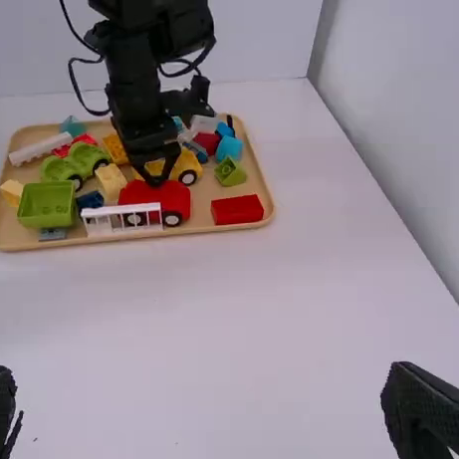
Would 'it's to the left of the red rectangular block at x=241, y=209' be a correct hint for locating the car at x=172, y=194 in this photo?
Yes.
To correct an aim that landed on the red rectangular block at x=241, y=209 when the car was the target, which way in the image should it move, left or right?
Left.
